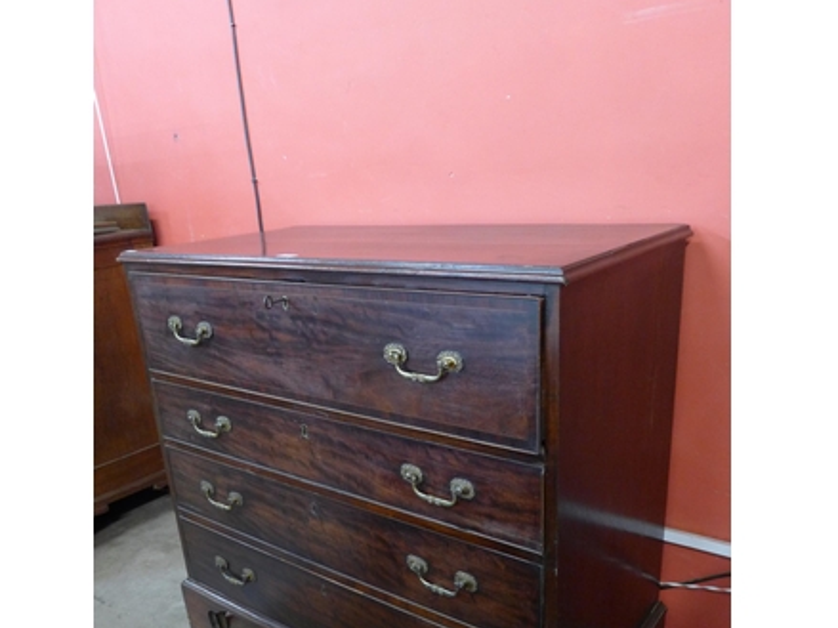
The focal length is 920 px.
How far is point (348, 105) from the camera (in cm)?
215.8
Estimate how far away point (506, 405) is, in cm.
143.3
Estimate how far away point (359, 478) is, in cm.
170.2
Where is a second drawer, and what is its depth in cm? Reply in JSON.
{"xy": [361, 462], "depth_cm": 168.3}
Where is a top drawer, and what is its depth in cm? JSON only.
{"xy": [356, 350], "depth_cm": 158.7}
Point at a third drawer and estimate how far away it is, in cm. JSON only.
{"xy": [371, 548], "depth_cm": 175.7}
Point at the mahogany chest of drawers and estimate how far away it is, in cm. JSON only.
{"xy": [430, 460], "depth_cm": 156.9}
